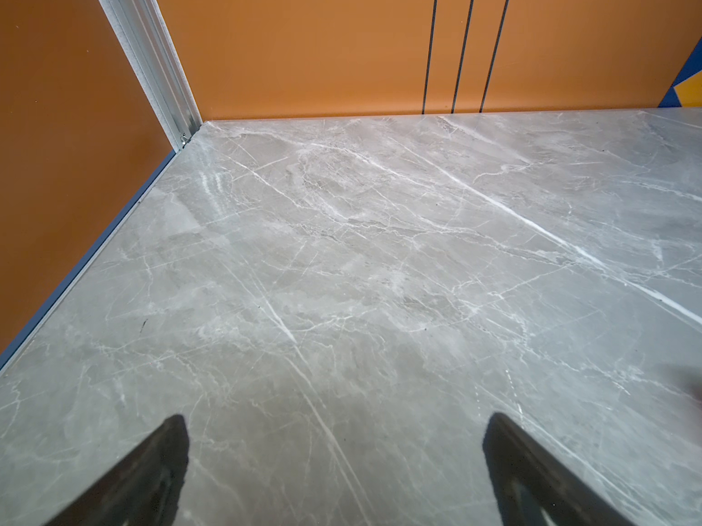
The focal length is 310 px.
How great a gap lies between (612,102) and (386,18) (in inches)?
11.46

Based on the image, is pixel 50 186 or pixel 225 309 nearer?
pixel 225 309

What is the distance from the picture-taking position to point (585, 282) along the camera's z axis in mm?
211

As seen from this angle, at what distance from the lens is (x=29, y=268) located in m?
0.238

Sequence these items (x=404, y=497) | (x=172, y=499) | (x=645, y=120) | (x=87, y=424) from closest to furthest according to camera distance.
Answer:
1. (x=172, y=499)
2. (x=404, y=497)
3. (x=87, y=424)
4. (x=645, y=120)

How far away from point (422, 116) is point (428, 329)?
26.9cm

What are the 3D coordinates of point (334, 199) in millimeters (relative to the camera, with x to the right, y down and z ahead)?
(-16, -55, 282)

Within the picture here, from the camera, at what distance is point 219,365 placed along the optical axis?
0.188 m

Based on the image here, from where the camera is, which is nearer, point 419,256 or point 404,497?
point 404,497

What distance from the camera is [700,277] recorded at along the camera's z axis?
20.7 centimetres

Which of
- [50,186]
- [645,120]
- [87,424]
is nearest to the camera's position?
[87,424]

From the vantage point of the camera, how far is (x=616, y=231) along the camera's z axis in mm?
235

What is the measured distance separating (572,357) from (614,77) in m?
0.363

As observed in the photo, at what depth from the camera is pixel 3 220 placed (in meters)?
0.222

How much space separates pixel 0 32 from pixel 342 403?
36.8 cm

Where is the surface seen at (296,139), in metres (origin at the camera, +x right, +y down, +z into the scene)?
(-0.065, -0.136, 0.355)

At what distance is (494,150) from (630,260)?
5.88 inches

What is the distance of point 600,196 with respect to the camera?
0.853 ft

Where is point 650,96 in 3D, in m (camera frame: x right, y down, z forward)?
(0.355, -0.186, 0.377)

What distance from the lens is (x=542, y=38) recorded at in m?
0.346

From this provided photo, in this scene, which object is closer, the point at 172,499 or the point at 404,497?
the point at 172,499

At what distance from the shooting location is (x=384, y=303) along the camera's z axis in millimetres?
210

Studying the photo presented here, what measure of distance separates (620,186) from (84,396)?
1.376ft
